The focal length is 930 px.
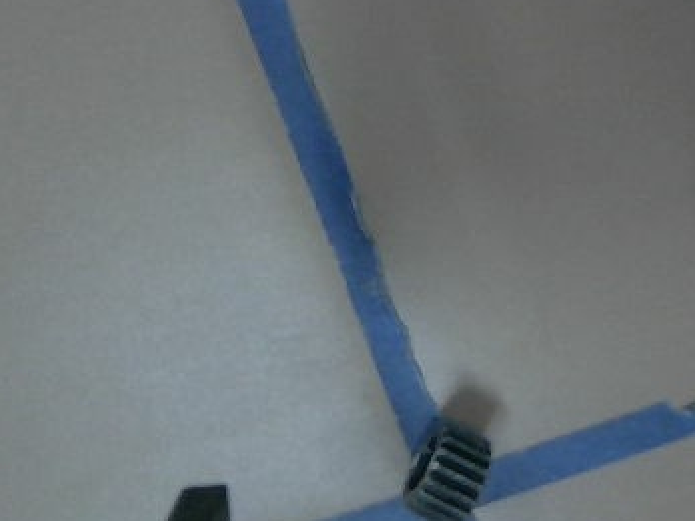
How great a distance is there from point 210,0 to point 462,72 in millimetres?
58

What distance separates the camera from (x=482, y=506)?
8.69 inches

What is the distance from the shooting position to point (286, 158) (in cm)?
20.8

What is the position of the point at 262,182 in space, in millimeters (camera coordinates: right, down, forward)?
(-19, -18, 210)

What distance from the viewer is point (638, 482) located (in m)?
0.216

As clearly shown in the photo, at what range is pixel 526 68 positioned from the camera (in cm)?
19.8

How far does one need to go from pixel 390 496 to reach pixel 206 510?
0.285 ft

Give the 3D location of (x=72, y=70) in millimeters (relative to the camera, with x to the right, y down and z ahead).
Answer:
(-62, -43, 210)

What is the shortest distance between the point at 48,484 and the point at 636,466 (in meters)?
0.139

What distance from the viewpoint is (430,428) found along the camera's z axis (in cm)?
21.8

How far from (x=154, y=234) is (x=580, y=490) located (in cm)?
11.5

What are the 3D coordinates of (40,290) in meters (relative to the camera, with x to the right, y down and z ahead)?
(-0.071, 0.007, 0.222)

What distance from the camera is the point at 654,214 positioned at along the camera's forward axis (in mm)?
202

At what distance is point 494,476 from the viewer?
21.9 cm

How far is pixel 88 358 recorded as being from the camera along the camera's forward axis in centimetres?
22.4

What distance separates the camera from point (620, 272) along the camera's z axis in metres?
0.206

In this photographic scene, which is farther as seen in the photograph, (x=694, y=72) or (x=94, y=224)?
(x=94, y=224)

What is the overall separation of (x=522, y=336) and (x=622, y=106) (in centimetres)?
5.6

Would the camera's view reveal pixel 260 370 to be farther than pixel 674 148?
Yes

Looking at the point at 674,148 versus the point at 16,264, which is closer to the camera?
the point at 674,148

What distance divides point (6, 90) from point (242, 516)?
0.371ft
